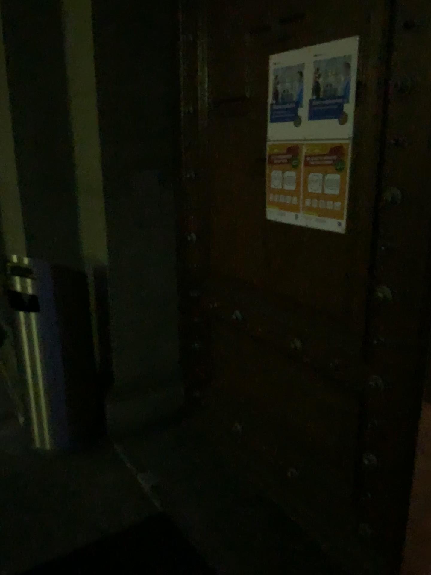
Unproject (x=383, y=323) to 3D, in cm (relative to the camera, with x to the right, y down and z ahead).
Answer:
(54, 13, 153)

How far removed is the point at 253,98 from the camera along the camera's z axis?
6.26 ft

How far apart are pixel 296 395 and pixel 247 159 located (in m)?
0.99

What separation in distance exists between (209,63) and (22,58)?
104 cm

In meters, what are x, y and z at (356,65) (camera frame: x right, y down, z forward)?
(0.44, -0.66, 1.48)

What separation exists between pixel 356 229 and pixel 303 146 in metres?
0.37

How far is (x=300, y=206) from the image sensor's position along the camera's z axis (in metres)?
1.77

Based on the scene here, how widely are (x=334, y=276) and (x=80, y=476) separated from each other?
60.6 inches

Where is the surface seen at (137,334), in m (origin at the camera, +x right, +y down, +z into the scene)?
(-0.42, 0.29, 2.60)

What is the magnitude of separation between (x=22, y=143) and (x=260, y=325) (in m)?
1.65

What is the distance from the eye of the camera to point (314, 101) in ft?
5.36

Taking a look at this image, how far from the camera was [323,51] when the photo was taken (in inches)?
61.9

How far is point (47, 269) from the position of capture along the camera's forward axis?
7.25ft

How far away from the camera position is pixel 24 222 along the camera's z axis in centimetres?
275

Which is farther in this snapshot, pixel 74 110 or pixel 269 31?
pixel 74 110

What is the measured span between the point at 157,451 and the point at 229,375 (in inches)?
21.2

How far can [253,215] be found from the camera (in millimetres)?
2029

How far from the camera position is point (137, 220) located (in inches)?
96.9

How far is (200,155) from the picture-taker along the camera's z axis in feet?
7.62
